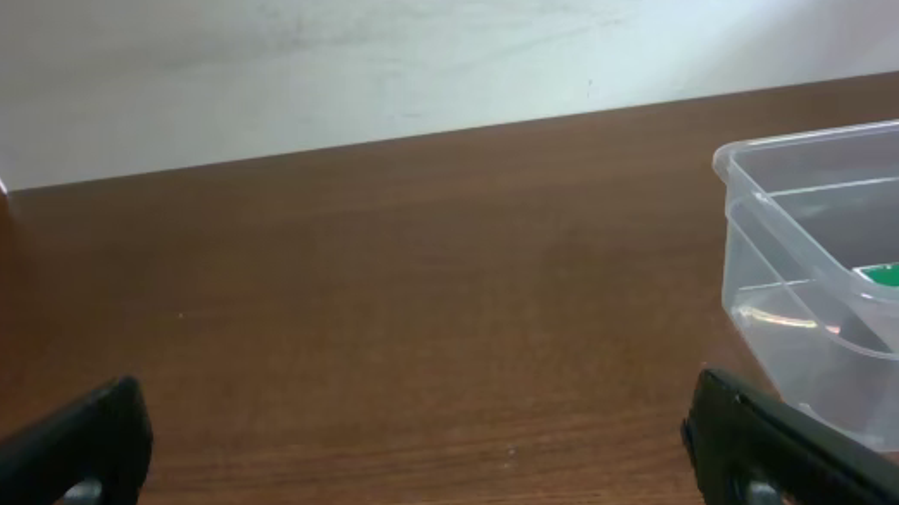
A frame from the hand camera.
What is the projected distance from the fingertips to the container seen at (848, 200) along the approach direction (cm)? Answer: 20.5 centimeters
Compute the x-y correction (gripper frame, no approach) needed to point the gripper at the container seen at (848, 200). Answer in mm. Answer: Right 235 millimeters, down 60 millimeters
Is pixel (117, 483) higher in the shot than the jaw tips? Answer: No
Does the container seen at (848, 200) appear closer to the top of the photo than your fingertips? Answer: Yes
